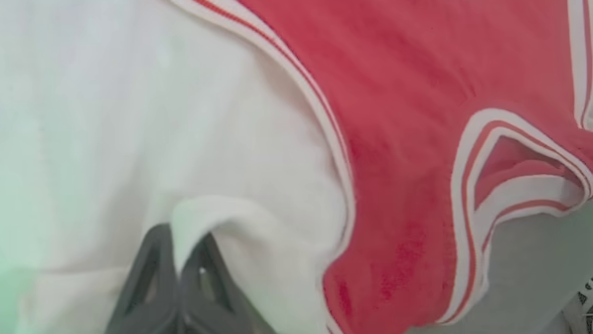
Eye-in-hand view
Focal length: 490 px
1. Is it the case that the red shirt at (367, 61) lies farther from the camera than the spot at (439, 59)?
nope
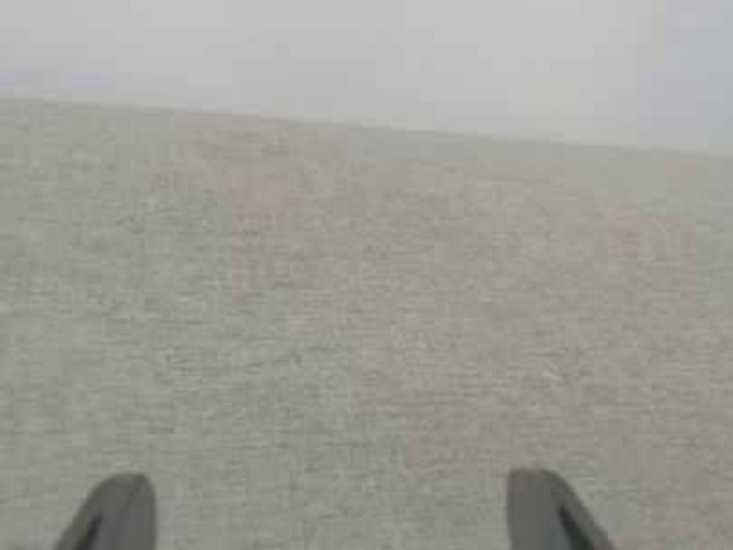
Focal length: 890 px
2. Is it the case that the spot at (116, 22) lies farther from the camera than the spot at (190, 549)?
yep
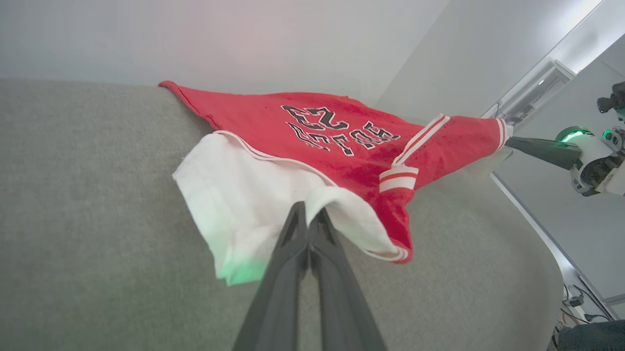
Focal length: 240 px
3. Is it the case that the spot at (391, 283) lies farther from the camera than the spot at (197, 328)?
yep
